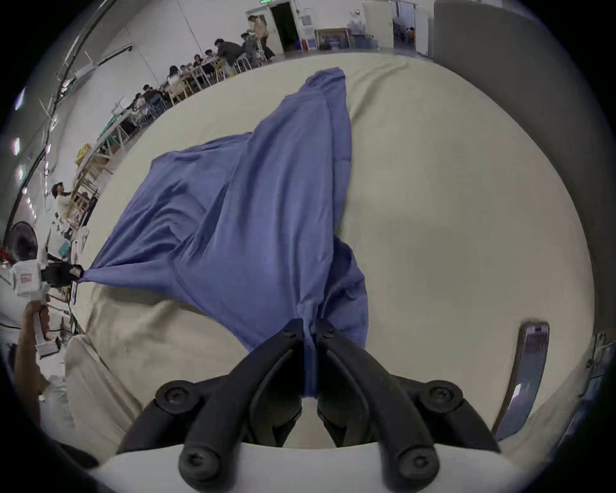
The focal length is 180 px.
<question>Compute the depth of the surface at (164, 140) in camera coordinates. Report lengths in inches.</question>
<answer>18.0 inches</answer>
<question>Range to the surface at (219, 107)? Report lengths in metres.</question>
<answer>0.437 metres</answer>
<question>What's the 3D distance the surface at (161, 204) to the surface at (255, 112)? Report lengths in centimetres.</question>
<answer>30.3 centimetres</answer>
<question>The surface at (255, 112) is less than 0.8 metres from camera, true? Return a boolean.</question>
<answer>True</answer>
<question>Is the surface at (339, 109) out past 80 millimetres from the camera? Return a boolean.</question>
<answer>True</answer>
